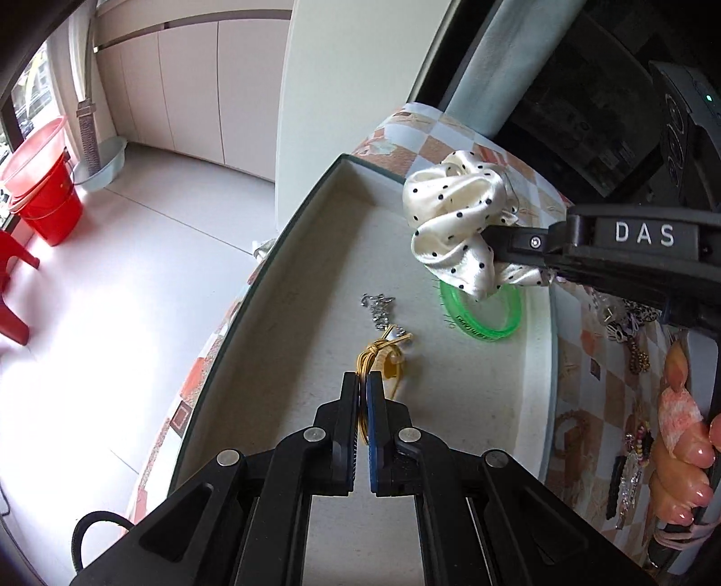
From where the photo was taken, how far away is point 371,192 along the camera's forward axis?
210mm

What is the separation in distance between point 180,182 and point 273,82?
23.28 inches

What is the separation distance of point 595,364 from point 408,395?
246mm

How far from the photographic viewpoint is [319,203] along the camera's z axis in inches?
7.29

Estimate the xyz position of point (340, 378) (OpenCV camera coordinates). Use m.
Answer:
(-0.013, 0.041, 0.156)

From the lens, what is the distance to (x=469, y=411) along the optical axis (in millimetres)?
170

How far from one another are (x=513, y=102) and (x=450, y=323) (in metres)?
0.41

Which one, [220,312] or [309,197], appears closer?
[309,197]

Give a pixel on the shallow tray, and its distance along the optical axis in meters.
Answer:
(311, 289), 0.174 meters

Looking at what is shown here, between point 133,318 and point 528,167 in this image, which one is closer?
point 528,167

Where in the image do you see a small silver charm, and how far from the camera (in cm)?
(377, 309), 17.9 cm

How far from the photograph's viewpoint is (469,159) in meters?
0.12

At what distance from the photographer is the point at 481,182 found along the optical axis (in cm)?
10.5

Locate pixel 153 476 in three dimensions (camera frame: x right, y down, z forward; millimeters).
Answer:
(-129, 103, 110)

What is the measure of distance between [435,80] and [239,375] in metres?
0.50

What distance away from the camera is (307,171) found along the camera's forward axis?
1.988ft

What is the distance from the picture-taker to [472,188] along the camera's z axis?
0.11 meters

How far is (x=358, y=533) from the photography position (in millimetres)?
122

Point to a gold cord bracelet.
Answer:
(381,359)

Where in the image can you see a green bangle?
(487, 316)

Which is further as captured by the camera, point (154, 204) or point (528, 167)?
point (154, 204)
